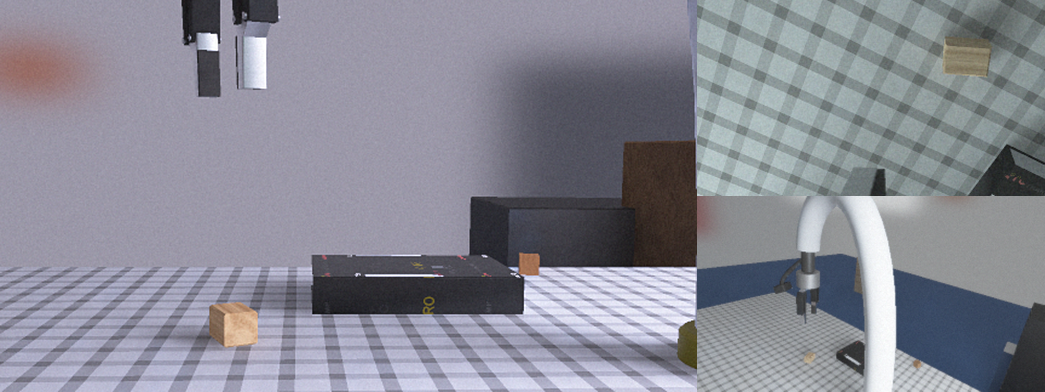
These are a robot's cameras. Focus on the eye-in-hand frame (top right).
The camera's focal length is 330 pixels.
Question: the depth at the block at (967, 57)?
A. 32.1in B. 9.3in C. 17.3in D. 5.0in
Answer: B.

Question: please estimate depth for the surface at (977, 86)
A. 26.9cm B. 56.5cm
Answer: A.

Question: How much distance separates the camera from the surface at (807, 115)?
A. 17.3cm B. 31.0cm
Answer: B.

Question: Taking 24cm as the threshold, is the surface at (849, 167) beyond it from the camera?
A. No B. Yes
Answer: B.

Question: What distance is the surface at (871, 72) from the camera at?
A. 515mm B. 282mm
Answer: B.

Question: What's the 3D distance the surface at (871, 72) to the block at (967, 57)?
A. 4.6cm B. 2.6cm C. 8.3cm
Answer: C.

